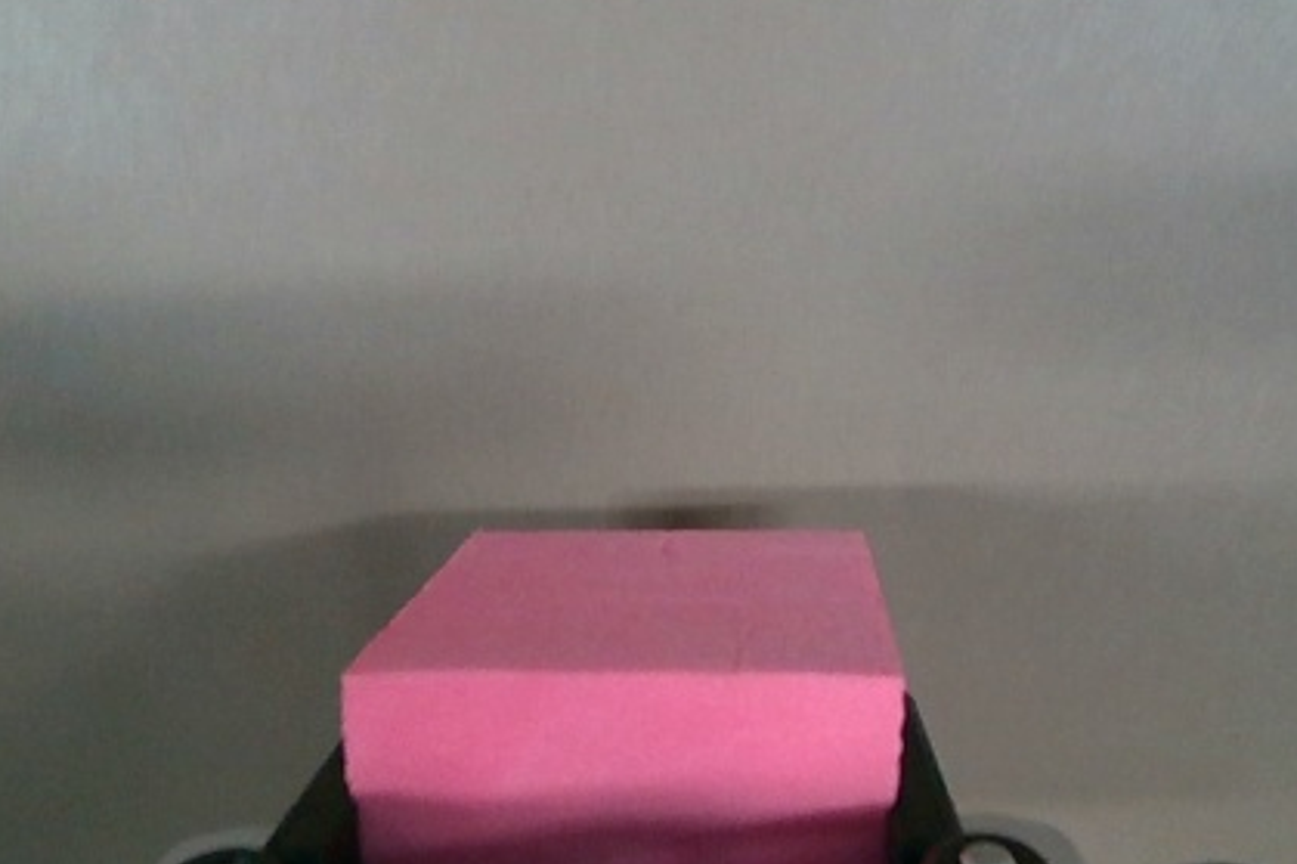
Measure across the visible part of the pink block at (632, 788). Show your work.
Physical span: about 5.8 cm
Edge pixels: (351, 788), (893, 788)
Apparent span = 893 - 351 = 542 px
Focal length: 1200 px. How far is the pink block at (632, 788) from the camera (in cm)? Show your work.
Depth = focal length * physical span / apparent span = 1200 * 5.8 / 542 = 12.8 cm
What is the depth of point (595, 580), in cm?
15.3
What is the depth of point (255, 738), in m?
0.226
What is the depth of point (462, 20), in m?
0.210
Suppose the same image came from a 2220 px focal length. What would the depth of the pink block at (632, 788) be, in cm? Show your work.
Depth = focal length * physical span / apparent span = 2220 * 5.8 / 542 = 23.8 cm
